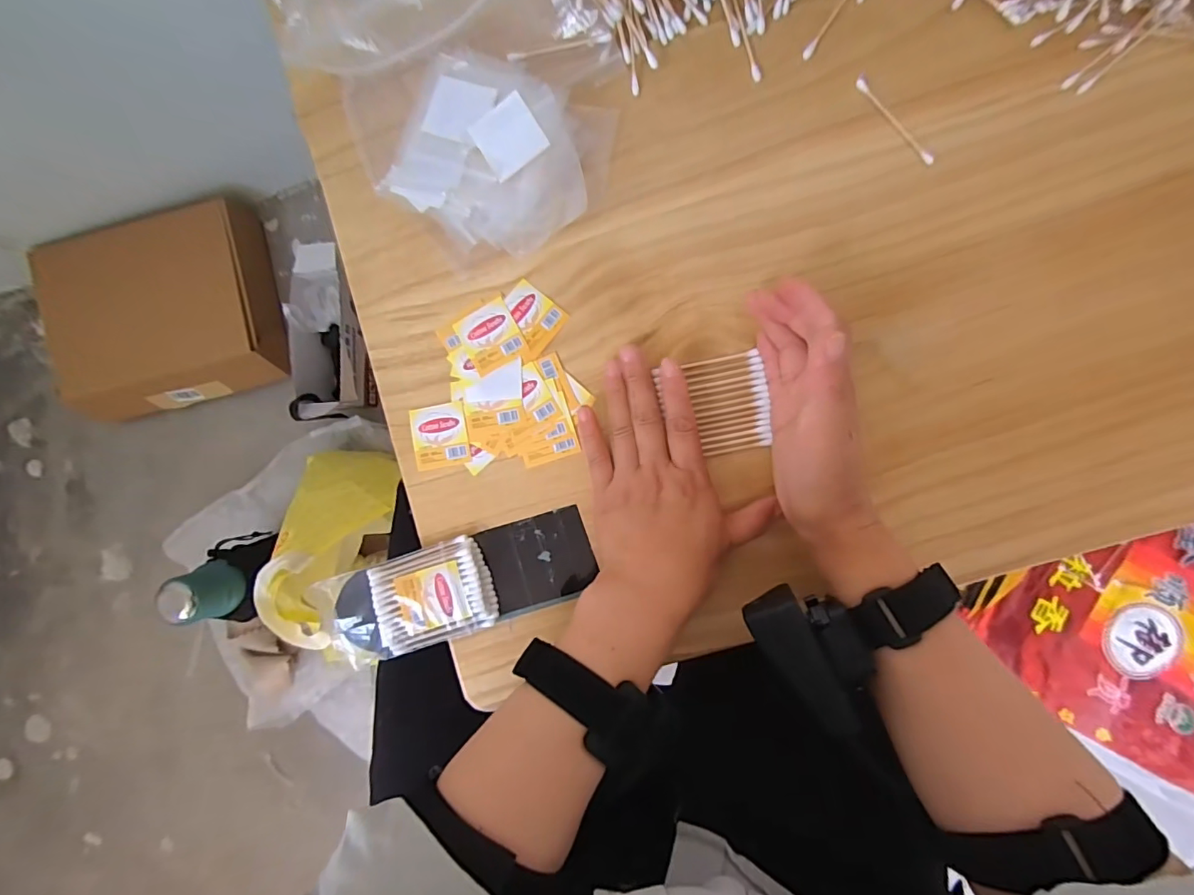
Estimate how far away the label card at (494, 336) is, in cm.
34.9
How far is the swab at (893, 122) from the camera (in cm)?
32.7
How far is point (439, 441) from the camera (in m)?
0.353
